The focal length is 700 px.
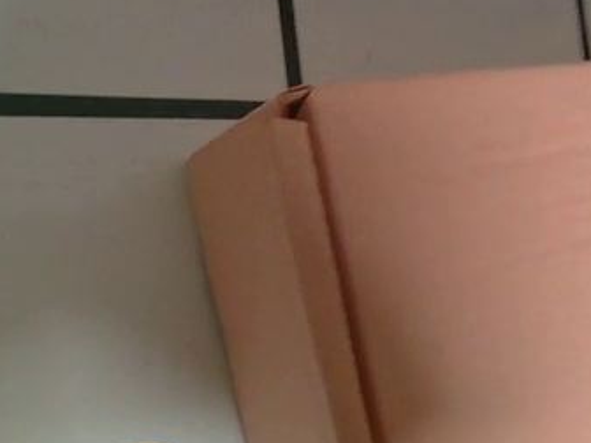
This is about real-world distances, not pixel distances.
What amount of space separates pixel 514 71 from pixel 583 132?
0.062 ft

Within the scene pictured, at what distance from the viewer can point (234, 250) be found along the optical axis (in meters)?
0.120

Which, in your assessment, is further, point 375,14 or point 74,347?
point 375,14

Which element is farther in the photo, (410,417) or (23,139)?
(23,139)

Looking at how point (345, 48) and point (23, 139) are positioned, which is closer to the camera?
point (23, 139)

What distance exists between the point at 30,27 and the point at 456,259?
0.083 metres

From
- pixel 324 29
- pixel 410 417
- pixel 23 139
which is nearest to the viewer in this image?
pixel 410 417

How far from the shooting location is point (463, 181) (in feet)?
0.369

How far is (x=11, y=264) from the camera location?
0.394 feet

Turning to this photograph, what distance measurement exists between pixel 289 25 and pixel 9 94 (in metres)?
0.058

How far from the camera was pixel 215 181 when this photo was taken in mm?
123

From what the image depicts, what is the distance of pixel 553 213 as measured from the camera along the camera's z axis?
120 mm

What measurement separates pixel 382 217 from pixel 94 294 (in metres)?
0.054

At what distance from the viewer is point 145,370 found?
12.9 cm

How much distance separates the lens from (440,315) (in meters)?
0.107

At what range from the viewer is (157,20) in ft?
0.448

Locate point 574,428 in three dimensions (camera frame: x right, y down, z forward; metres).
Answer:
(0.049, 0.036, 0.116)

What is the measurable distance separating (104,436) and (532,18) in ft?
0.493

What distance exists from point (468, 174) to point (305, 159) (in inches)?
1.20

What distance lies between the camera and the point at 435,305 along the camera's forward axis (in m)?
0.107

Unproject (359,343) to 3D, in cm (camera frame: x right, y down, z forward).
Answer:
(0.9, 1.7, 9.9)

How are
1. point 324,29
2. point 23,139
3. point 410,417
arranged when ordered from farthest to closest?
point 324,29 > point 23,139 > point 410,417

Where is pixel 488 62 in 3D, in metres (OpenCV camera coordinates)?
(0.050, -0.042, 0.178)
